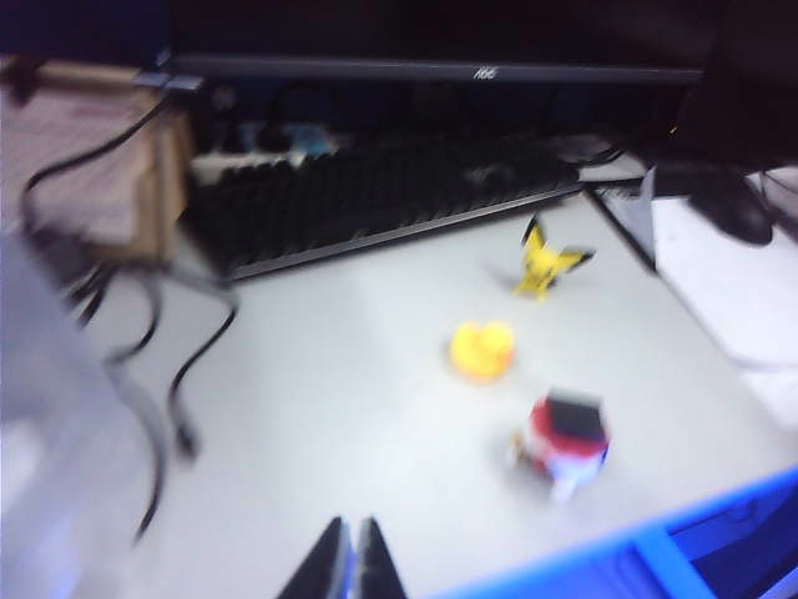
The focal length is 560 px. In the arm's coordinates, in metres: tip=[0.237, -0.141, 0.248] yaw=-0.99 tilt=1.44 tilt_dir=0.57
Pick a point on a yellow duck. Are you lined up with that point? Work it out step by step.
Yellow duck: pixel (483, 351)
Going straight down, the gripper lands: below the image
Error right in the image ≈ 0.083 m
Error up in the image ≈ 0.277 m
Image right, in the arm's axes = (cos(yaw), sin(yaw)) = (cos(-0.99), sin(-0.99)) = (0.549, -0.836)
Image up, in the arm's axes = (-sin(yaw), cos(yaw)) = (0.836, 0.549)
Move = error right × image right + error up × image up = 0.083 × (0.549, -0.836) + 0.277 × (0.836, 0.549) = (0.277, 0.083) m
Target = tip + move = (0.237, -0.141) + (0.277, 0.083) = (0.514, -0.058) m
Distance to move = √(0.277² + 0.083²) = 0.289 m
Lined up (within 0.02 m)? 0.289 ≥ 0.02, so no
